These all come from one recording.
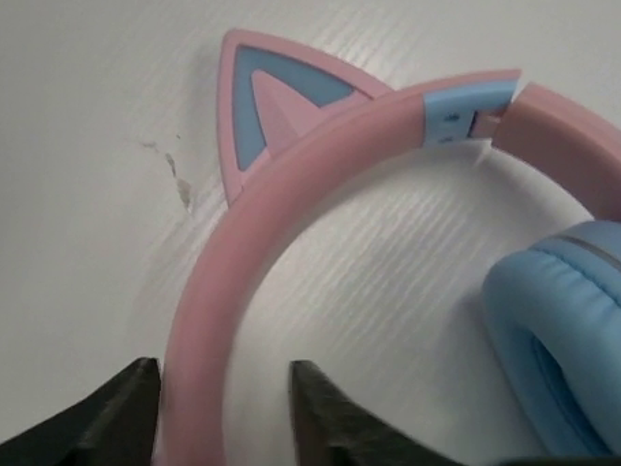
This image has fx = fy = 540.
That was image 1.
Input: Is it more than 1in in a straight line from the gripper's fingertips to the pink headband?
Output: Yes.
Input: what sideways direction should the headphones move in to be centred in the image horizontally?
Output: Left.
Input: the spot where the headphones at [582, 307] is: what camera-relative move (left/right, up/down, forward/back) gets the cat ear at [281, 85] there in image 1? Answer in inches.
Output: Right: 2.2in, then down: 2.4in, then back: 1.6in.
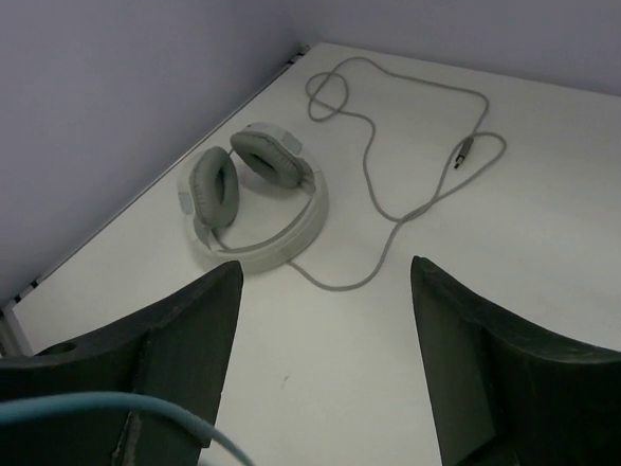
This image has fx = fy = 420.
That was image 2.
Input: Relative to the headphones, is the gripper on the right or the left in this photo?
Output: Right.
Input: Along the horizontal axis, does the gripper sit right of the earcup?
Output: Yes.
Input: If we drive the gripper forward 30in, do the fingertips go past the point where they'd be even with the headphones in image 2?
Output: Yes.
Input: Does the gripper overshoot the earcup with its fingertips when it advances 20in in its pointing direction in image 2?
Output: Yes.
